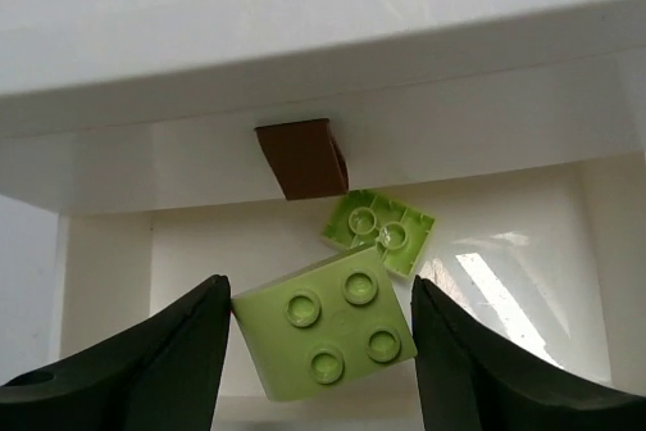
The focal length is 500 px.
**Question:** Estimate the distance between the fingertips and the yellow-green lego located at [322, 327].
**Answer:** About 1.9 centimetres

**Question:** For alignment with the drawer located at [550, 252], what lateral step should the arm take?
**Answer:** Right 11.2 centimetres

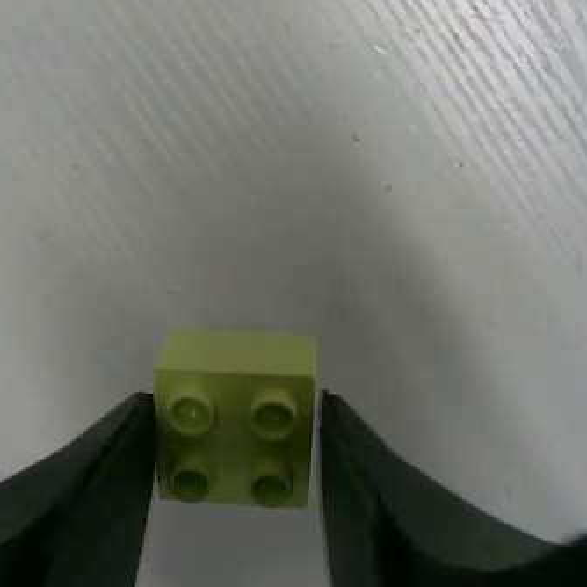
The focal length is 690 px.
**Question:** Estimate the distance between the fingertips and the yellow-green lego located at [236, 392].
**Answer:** About 1.7 centimetres

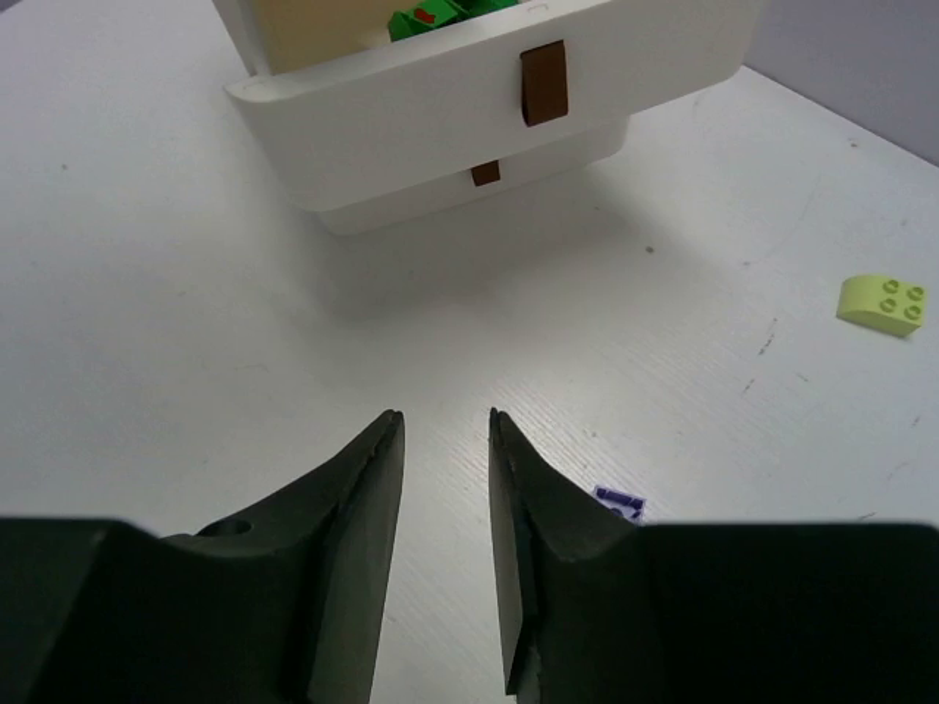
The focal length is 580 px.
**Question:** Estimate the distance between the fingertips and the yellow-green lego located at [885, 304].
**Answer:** About 38.9 centimetres

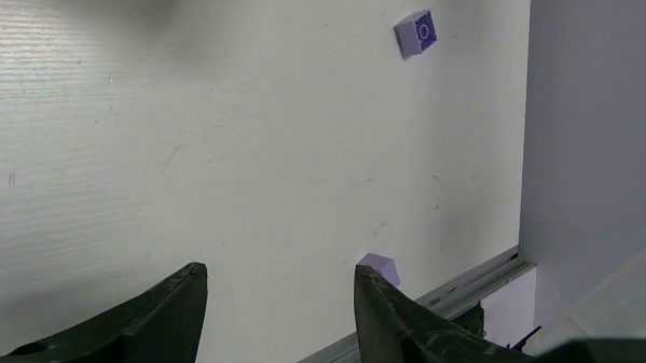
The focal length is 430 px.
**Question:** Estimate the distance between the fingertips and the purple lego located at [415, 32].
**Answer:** About 34.5 centimetres

